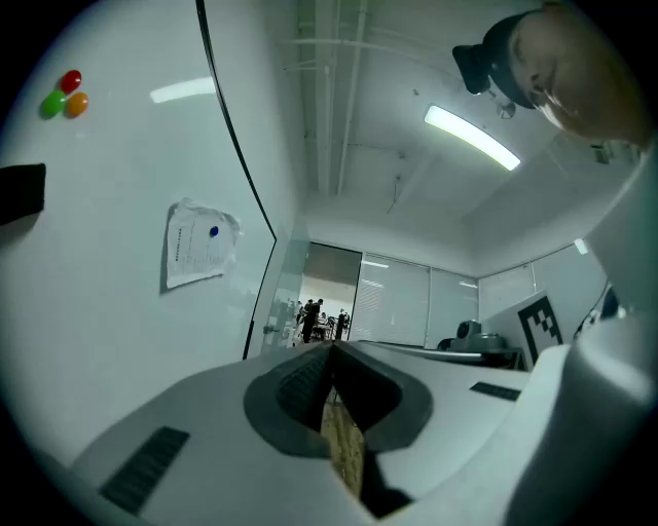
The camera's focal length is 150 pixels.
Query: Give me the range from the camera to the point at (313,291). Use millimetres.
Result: I'd say 2693 millimetres.
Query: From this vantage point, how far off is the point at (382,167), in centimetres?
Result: It's about 234 centimetres away.
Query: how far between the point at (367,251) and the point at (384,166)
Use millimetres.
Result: I'd say 1504 millimetres.
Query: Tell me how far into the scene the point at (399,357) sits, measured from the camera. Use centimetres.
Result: Close to 8 centimetres.
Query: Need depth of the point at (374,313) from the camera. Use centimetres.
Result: The depth is 238 centimetres.
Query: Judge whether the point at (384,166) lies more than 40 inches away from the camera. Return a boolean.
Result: True
